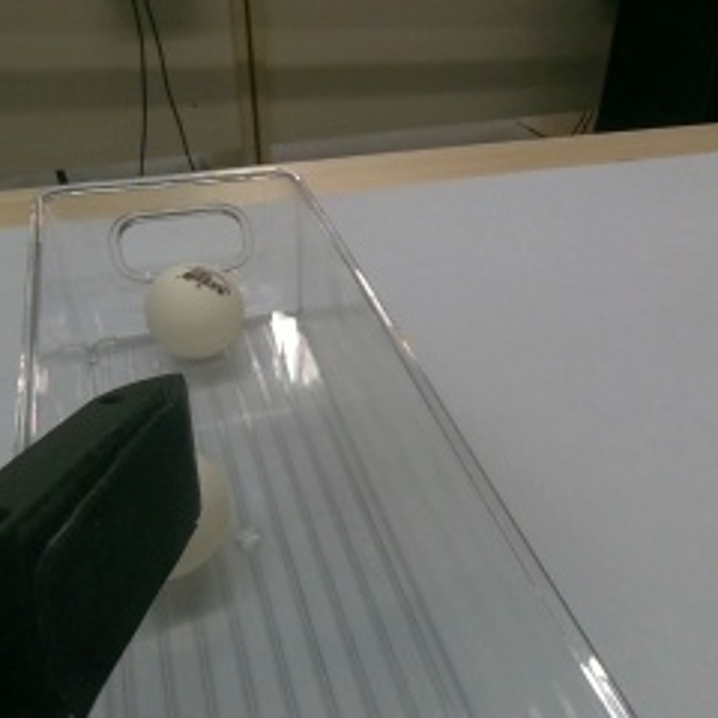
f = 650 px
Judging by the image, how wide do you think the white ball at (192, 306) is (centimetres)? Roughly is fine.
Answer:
4 cm
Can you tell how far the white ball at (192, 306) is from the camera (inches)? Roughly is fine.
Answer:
10 in
